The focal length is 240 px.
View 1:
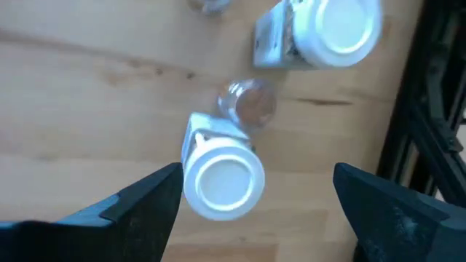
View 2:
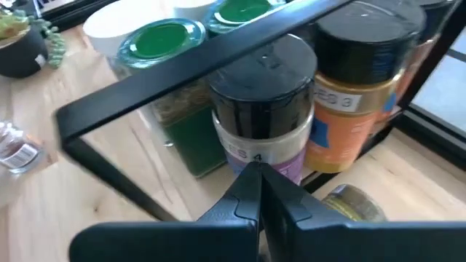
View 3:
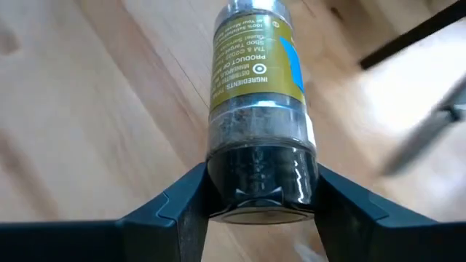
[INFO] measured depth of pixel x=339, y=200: 75 mm.
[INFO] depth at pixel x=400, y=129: 222 mm.
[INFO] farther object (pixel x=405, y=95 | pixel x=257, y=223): Pixel x=405, y=95.
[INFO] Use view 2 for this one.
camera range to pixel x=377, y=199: 207 mm.
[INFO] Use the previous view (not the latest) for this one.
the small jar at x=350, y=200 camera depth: 168 mm.
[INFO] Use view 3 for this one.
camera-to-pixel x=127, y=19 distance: 178 mm.
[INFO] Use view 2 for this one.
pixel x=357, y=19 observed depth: 100 mm.
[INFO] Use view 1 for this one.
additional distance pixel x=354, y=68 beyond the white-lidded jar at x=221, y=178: 117 mm.
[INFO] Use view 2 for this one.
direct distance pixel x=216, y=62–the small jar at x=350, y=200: 147 mm.
